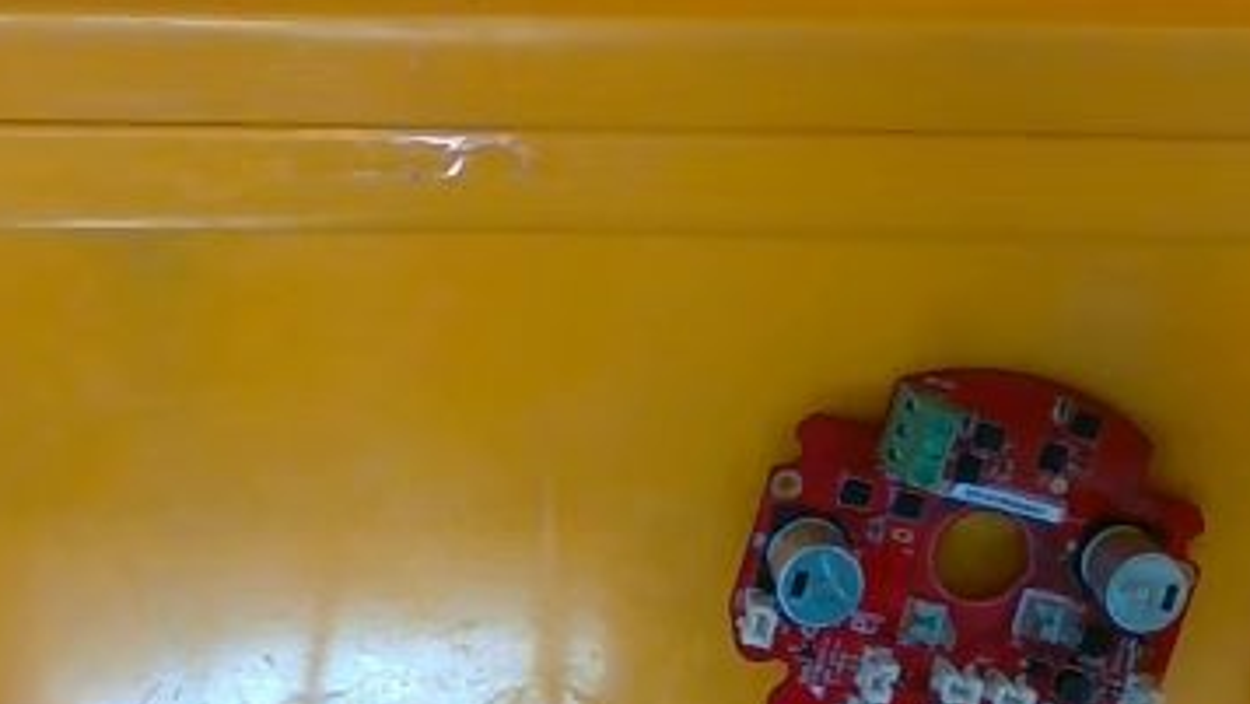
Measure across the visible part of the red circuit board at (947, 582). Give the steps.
Real size ≈ 8.9 cm
Edge pixels: (753, 531), (1173, 642)
Size in the image = √((1173 - 753)² + (642 - 531)²) = 434 px
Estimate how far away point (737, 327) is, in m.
0.26
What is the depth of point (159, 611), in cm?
27.6
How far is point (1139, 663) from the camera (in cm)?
27.6
